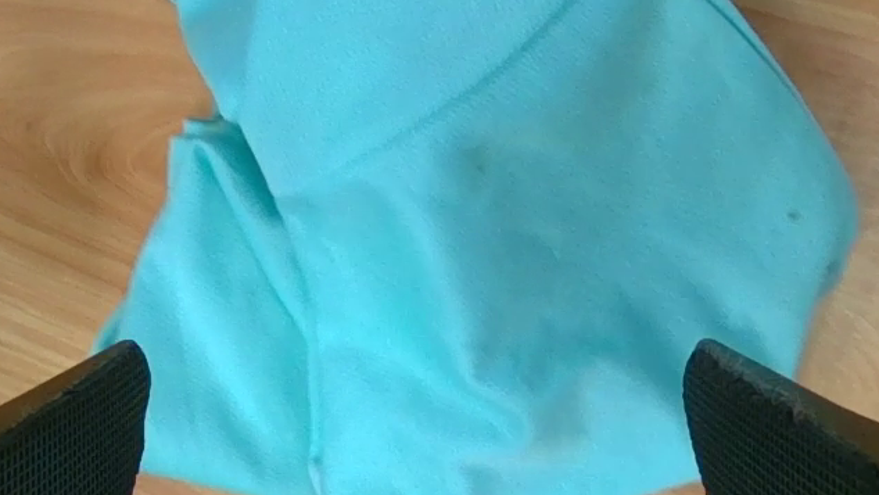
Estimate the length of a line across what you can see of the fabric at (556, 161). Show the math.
Real size ≈ 19.9 cm
Edge pixels: (169, 161), (836, 161)
Apparent size = 836 − 169 = 667 px
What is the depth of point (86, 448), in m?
0.12
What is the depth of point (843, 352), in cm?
27.2
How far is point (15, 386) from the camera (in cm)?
37.1
